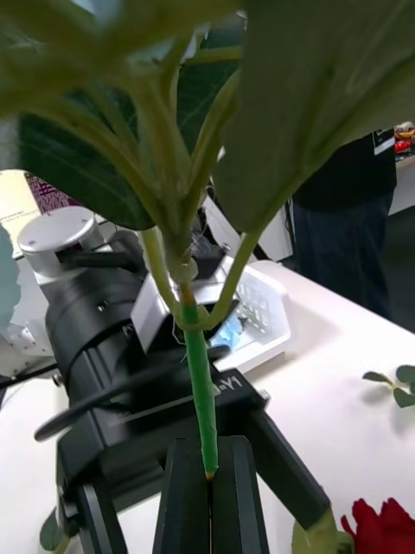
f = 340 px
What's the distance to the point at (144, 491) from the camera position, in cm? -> Maybe 19.2 cm.
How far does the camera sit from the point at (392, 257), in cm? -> Approximately 222.4 cm.
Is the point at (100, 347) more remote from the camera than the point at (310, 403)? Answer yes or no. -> no
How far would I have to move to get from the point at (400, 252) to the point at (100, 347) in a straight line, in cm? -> Roughly 246.8 cm in a straight line.
